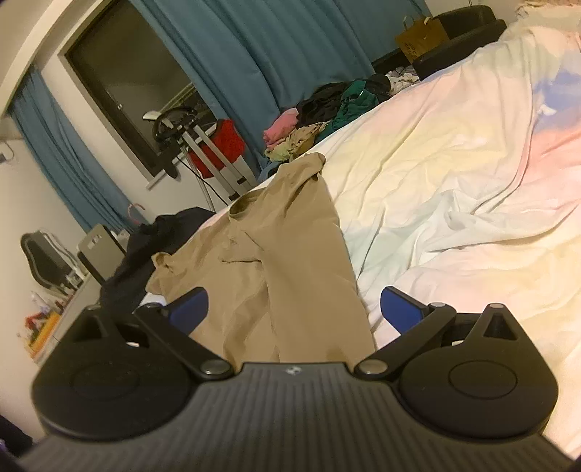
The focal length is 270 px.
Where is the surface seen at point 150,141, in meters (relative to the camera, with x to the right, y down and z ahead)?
(-1.126, -0.675, 1.790)

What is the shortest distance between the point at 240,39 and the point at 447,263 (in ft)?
5.515

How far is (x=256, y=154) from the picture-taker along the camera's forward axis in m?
1.578

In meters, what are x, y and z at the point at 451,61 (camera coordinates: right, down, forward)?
(0.663, -0.713, 0.846)

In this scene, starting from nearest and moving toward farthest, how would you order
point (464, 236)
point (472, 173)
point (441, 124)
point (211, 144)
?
point (464, 236) → point (472, 173) → point (441, 124) → point (211, 144)

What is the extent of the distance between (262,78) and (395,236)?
1454 mm

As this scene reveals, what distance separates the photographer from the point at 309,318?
27.9 centimetres

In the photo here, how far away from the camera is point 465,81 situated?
44.9cm

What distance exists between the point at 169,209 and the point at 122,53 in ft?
4.388

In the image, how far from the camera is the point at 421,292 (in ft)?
0.751

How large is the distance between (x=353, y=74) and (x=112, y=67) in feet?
5.935

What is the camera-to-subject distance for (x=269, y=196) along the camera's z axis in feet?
1.801

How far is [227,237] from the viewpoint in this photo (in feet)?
1.920

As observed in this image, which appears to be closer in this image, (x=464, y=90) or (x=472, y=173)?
(x=472, y=173)

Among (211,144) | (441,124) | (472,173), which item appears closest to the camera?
(472,173)

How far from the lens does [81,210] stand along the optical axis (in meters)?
1.718

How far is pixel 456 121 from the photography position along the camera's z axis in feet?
1.332

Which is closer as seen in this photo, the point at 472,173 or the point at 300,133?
the point at 472,173

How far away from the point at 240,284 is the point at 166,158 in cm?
169.2

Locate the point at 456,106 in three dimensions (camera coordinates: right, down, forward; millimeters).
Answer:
(320, -243, 428)

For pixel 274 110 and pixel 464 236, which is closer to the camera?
pixel 464 236

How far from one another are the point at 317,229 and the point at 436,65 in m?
1.004

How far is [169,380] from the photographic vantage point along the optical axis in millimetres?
49
